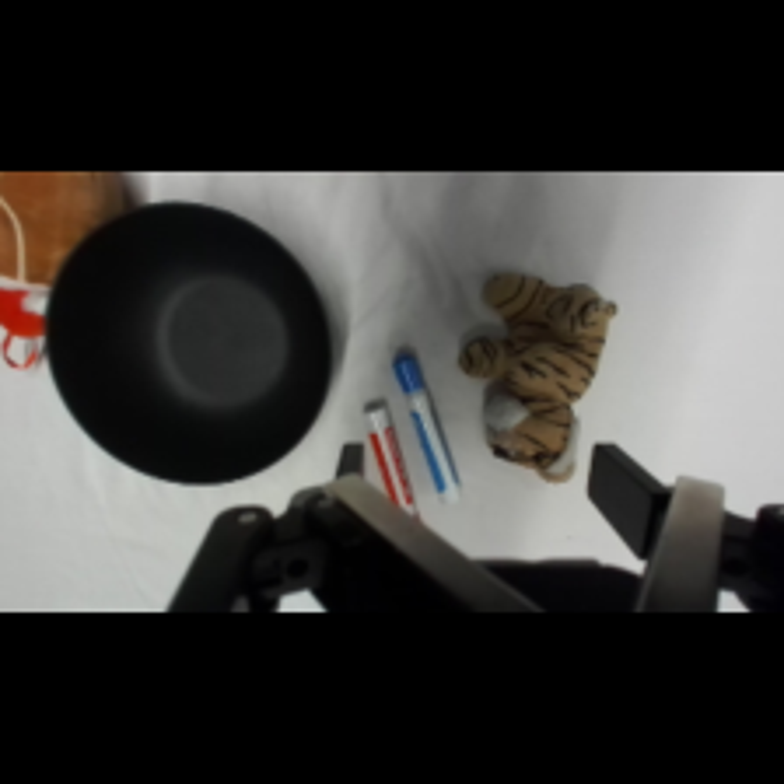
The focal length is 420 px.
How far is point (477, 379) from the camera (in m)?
0.33
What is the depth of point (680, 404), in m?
0.33
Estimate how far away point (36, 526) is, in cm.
35.2
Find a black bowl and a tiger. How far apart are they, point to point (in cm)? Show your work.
Black bowl: at (190, 341), depth ≈ 31.5 cm
Tiger: at (533, 372), depth ≈ 26.2 cm
Difference in the image plane ≈ 23.9 cm
Depth difference = 31.5 − 26.2 = 5.3 cm
Total distance = √(difference in the image plane² + depth difference²) = √(23.9² + 5.3²) = 24.5 cm
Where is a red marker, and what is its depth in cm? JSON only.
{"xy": [390, 460], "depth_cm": 32.4}
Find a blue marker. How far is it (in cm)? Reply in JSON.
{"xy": [425, 421], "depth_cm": 31.7}
